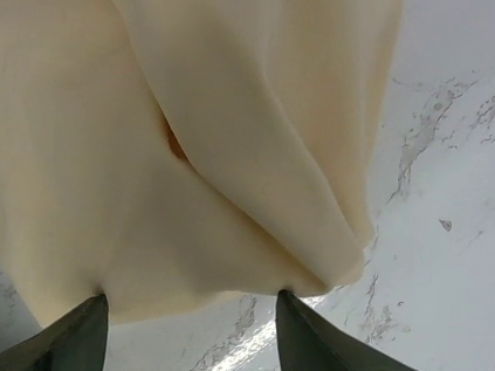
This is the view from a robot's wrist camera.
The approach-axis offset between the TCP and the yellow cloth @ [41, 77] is 1.7 in.
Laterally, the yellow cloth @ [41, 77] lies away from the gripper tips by 1.7 in left.
